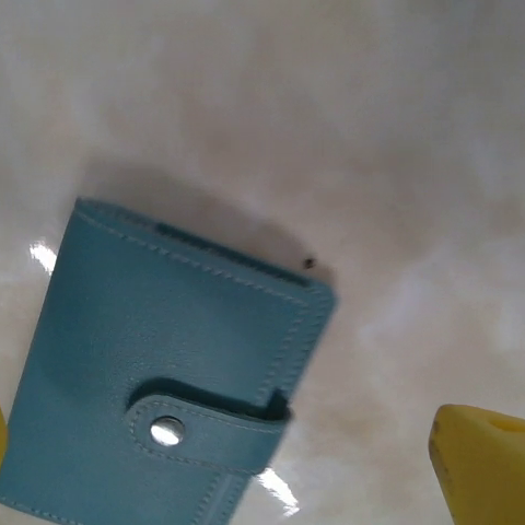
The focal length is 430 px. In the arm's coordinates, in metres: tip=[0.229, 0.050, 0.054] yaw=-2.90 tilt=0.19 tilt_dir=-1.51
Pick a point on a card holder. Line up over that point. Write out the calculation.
Card holder: at (174, 341)
Spot straight below the gripper: (214, 357)
Gap right in the picture ≈ -0.011 m
Gap up in the picture ≈ 0.005 m
Picture right, in the arm's axes = (cos(yaw), sin(yaw)) = (cos(-2.90), sin(-2.90)) = (-0.971, -0.239)
Picture up, in the arm's axes = (-sin(yaw), cos(yaw)) = (0.239, -0.971)
Move = gap right * picture right + gap up * picture up = -0.011 * (-0.971, -0.239) + 0.005 * (0.239, -0.971) = (0.012, -0.002) m
New position = tip + move = (0.229, 0.050) + (0.012, -0.002) = (0.241, 0.048) m
Length of the move = sqrt(0.012^2 + (-0.002)^2) = 0.012 m
Already lined up (within 0.02 m)? 0.012 < 0.02, so yes
